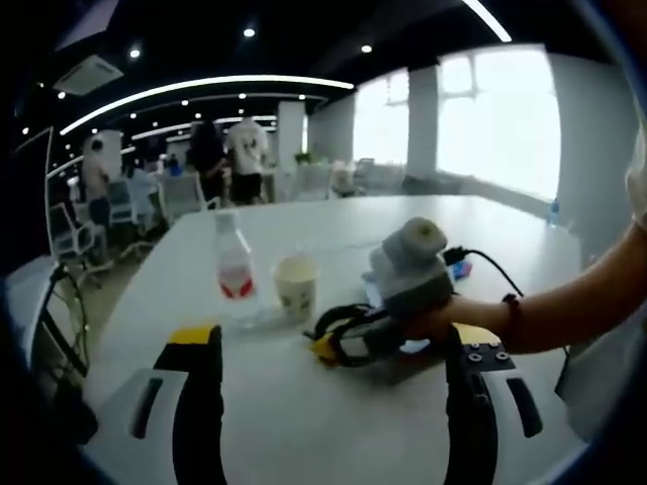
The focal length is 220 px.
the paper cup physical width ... 2.1 inches
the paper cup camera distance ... 12.9 inches
